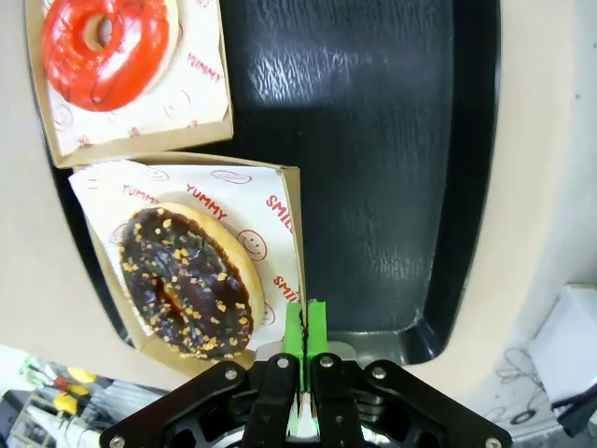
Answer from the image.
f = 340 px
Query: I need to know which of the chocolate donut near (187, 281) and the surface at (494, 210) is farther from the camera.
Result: surface at (494, 210)
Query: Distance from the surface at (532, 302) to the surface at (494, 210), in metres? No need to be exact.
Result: 1.53
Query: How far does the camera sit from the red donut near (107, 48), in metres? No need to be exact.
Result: 0.14
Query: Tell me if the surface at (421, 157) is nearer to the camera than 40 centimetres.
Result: yes
